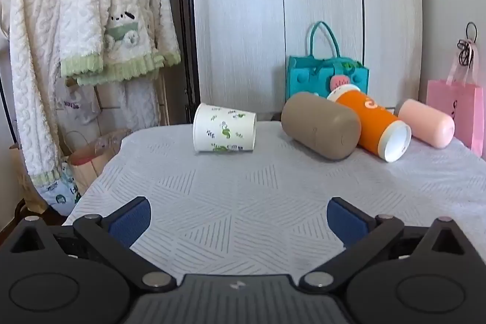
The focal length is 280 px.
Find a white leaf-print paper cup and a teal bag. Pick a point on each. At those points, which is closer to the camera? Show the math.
White leaf-print paper cup: pixel (221, 129), depth ≈ 37.1 cm
Teal bag: pixel (307, 74), depth ≈ 89.4 cm
Depths: 37.1 < 89.4
Closer to the camera: white leaf-print paper cup
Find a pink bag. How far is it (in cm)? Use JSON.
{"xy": [459, 99], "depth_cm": 78.2}
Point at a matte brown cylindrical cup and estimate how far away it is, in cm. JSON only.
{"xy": [325, 126], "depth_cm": 34.1}
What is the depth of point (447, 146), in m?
0.386
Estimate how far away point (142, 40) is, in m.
0.742
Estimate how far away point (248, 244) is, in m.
0.230
